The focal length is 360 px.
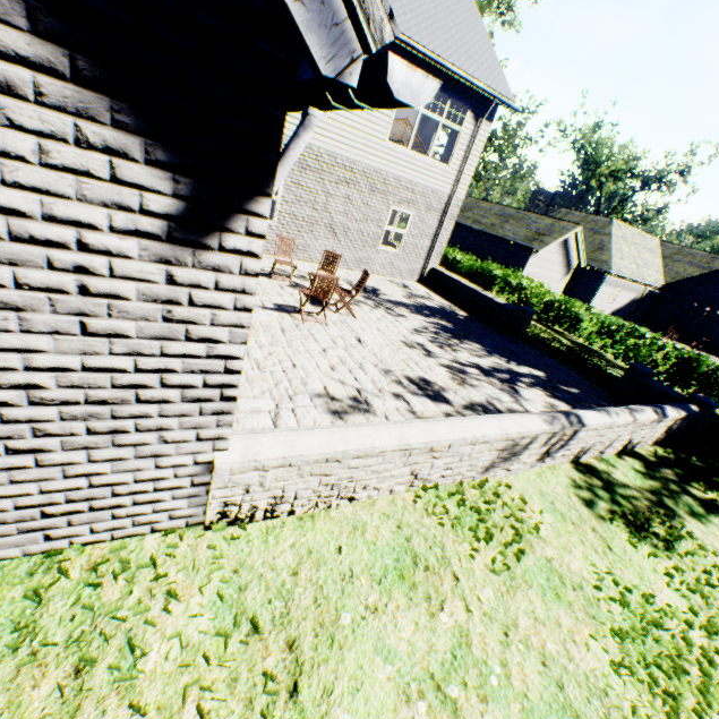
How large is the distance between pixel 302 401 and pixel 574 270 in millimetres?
34466

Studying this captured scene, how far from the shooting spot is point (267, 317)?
744 centimetres

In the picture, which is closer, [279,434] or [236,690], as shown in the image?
[236,690]

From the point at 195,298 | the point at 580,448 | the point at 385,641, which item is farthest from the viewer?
the point at 580,448

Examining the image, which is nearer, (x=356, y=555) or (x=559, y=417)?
(x=356, y=555)

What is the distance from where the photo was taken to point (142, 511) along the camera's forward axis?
276 cm

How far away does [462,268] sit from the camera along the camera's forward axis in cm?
2560

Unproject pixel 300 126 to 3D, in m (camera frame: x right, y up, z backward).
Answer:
(-0.39, 1.56, -2.42)

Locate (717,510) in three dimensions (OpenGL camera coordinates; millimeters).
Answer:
(5828, -2452, -5899)

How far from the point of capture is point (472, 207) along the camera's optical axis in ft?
103

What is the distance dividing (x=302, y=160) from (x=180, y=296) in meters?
10.7

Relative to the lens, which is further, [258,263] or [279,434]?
[279,434]

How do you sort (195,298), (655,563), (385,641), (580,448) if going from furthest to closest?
(580,448) > (655,563) > (385,641) > (195,298)

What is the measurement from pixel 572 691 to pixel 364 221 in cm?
1275

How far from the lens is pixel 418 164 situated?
504 inches

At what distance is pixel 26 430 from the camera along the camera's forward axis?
2107 millimetres

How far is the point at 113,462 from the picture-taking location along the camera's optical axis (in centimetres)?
245

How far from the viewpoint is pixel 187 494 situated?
2863 millimetres

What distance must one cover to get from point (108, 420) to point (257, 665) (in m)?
1.87

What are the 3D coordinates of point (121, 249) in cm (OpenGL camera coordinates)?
(-122, 56, -186)

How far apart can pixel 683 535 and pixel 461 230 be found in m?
28.9

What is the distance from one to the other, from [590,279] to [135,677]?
120 feet

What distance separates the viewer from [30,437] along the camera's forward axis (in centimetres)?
213
